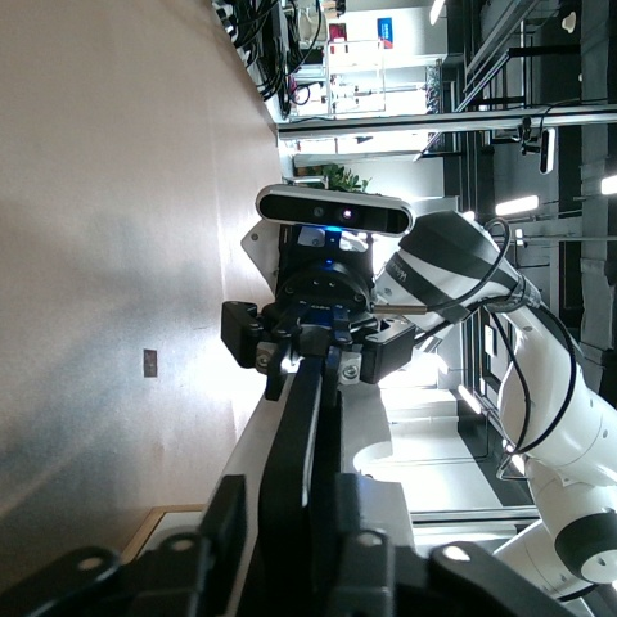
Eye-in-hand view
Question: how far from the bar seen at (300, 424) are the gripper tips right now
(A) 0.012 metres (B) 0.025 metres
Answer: (B)

